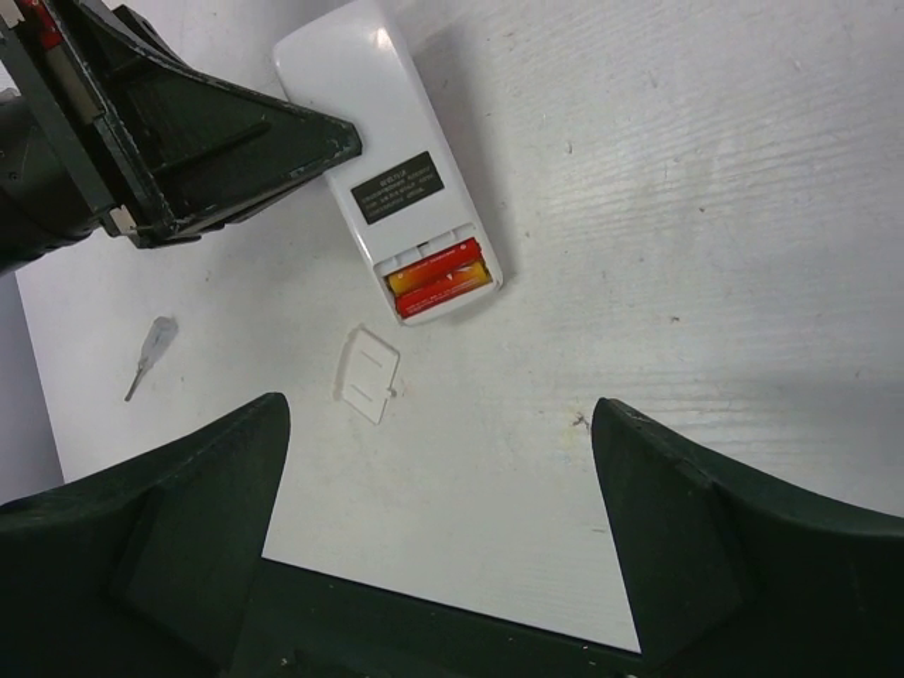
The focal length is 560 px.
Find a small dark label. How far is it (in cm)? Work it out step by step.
Location: (413, 180)
Edge pixels: (360, 207), (436, 169)
Span in pixels = √((436 − 360)² + (207 − 169)²) = 85 px
True span ≈ 3.6 cm
Distance = focal length × true span / span in pixels = 560 × 3.6 / 85 = 23.7 cm
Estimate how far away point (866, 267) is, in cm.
17.4
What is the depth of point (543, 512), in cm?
26.2
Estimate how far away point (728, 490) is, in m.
0.083
